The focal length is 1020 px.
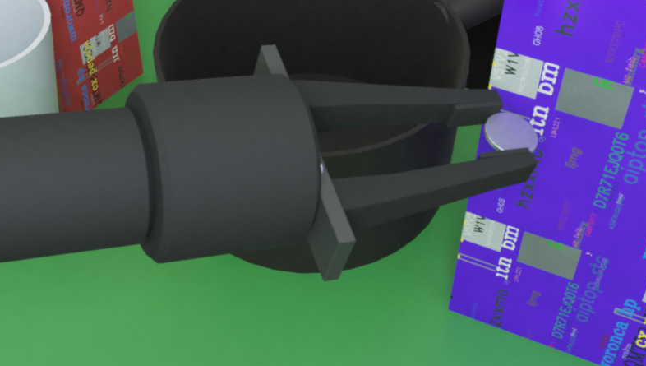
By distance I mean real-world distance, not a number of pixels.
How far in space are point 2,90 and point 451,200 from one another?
0.268 metres

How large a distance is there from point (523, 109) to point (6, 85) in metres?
0.261

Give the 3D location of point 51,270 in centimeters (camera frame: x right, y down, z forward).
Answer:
(-15.0, 4.8, 56.3)

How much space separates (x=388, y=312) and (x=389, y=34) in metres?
0.180

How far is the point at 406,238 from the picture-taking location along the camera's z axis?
22.61 inches

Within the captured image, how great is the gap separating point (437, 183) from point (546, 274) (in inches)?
6.58

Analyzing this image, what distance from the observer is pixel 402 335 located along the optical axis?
1.765 feet

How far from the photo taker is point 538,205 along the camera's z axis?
1.531 ft

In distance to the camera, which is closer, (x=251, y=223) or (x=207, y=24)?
(x=251, y=223)

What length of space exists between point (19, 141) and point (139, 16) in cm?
43.1

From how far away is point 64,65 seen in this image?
60.9 cm

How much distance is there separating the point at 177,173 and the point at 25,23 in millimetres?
301

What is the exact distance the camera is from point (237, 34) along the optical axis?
0.630m

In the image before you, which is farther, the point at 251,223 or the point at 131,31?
the point at 131,31

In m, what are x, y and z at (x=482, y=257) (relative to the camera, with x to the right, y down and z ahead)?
(0.079, 0.037, 0.508)

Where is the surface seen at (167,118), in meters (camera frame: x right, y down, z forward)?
(-0.047, -0.020, 0.309)

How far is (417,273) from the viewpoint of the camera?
56.6cm

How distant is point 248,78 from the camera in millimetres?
335

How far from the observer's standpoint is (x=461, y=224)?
0.591 metres

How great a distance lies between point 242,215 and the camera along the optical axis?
31.8cm
